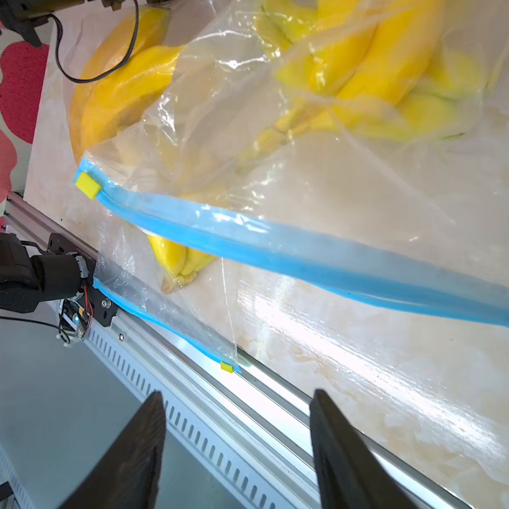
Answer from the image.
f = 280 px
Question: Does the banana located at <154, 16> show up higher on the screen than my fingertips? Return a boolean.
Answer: True

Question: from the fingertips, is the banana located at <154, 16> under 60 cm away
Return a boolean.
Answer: True

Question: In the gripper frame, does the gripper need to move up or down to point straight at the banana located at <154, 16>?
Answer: Up

